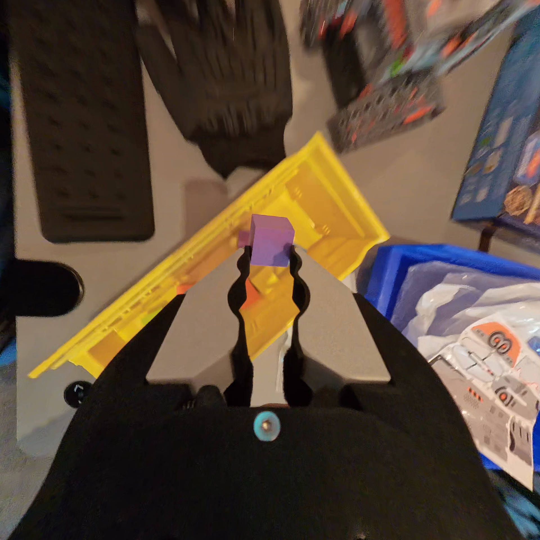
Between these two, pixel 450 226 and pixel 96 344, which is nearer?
pixel 96 344

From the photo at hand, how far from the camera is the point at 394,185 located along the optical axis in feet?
0.992

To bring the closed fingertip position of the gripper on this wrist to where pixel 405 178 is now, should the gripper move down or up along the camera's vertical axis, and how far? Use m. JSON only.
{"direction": "up", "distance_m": 0.107}

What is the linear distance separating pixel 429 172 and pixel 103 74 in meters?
0.390

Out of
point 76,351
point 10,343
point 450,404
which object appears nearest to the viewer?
point 450,404

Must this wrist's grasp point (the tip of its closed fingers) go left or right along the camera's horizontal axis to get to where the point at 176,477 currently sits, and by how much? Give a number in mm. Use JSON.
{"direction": "left", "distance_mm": 18}

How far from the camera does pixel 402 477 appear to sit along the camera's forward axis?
43 mm

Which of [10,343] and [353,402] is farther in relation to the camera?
[10,343]

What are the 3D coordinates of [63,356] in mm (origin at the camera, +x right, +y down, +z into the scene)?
(-162, 68, 178)

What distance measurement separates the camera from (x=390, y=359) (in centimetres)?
6.8

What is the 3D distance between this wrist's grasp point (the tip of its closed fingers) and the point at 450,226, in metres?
0.312

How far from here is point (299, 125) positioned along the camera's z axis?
0.896 feet

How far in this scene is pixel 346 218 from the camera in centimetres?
21.8

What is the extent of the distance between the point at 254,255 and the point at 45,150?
0.781 feet

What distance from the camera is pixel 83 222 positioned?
22.8cm

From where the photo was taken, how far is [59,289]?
245 mm

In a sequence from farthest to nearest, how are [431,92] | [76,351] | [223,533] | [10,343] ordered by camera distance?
[10,343], [431,92], [76,351], [223,533]

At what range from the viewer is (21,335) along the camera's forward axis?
0.249 m

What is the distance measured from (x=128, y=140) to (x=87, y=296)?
0.175 metres

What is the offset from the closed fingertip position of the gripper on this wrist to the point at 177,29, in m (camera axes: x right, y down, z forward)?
(-0.089, -0.214, 0.063)

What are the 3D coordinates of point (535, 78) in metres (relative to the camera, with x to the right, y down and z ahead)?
(0.309, -0.223, 0.264)

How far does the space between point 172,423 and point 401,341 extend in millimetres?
69

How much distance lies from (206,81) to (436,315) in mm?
346

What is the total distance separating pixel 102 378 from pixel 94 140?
0.842ft

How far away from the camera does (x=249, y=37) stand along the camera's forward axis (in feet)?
0.749

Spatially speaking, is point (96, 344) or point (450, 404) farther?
point (96, 344)

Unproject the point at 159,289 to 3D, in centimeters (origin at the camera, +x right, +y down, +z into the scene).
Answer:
(-10.7, 1.9, 21.9)
